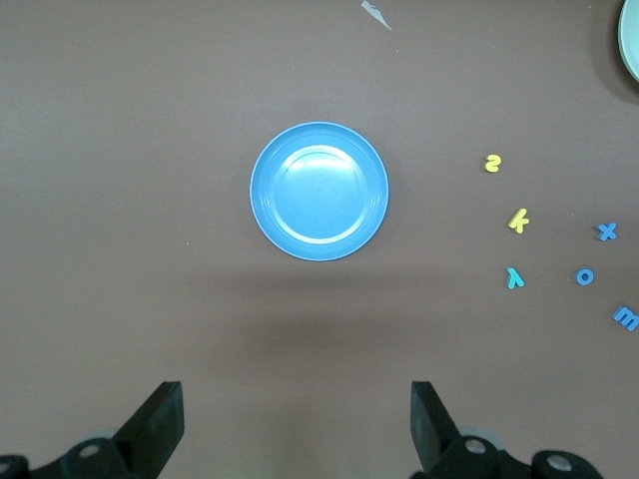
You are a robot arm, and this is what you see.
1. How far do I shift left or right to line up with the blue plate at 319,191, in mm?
right: 6
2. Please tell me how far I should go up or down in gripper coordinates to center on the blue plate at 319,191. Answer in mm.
up: 104
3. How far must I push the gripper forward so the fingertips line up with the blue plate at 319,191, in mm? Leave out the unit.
413
